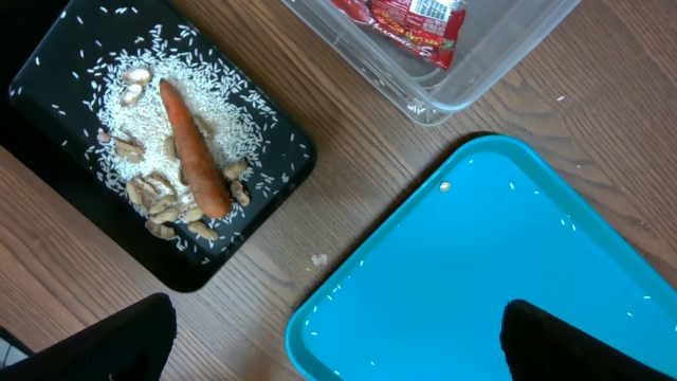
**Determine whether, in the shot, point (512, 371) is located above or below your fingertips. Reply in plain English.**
Point (512, 371) appears below the fingertips in the shot.

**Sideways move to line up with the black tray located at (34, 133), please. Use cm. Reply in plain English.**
Probably 28.8cm to the left.

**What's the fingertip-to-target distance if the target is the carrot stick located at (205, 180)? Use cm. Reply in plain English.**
approx 23.9cm

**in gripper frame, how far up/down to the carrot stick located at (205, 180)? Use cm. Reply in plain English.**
The gripper should go 5.1cm down.

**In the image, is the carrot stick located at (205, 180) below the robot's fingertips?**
No.

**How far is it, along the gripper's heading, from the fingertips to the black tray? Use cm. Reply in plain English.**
Approx. 24.0cm.

